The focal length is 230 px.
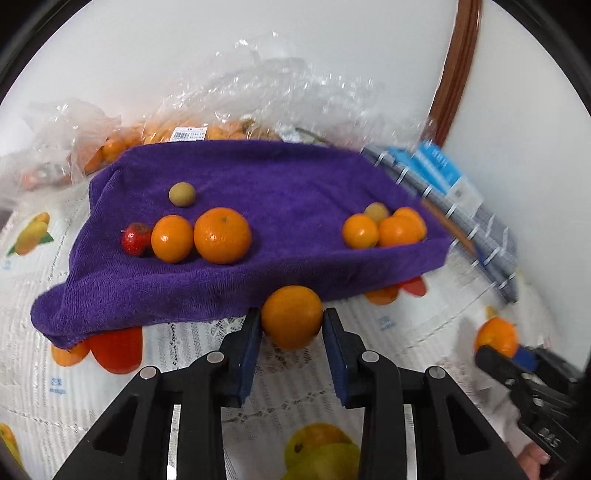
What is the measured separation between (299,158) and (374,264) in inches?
8.01

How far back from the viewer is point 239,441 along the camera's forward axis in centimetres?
8.6

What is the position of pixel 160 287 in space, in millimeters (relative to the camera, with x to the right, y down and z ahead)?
(-67, 16, 101)

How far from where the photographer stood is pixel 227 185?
0.235 metres

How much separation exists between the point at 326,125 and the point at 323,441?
0.448 meters

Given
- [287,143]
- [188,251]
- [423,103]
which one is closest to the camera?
[188,251]

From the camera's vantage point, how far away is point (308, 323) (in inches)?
4.36

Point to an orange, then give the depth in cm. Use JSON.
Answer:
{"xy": [292, 316], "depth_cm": 11.0}

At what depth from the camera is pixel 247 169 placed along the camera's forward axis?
267 millimetres

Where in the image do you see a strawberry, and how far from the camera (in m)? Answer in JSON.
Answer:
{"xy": [136, 238], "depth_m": 0.129}

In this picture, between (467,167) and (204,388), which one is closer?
(204,388)

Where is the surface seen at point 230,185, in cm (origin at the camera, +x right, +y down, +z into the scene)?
(-6.8, -7.7, 23.5)

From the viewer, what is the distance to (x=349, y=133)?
1.311 ft

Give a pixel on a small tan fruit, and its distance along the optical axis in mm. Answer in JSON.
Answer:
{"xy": [182, 194], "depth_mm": 184}

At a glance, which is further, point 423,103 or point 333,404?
point 423,103

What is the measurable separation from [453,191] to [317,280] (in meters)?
0.313

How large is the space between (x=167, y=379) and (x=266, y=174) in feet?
0.825

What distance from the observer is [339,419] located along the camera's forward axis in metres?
0.105

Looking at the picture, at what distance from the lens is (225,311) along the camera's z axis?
127 millimetres

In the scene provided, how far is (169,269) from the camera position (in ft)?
0.453

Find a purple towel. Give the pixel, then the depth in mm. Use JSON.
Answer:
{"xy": [259, 177], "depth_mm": 260}
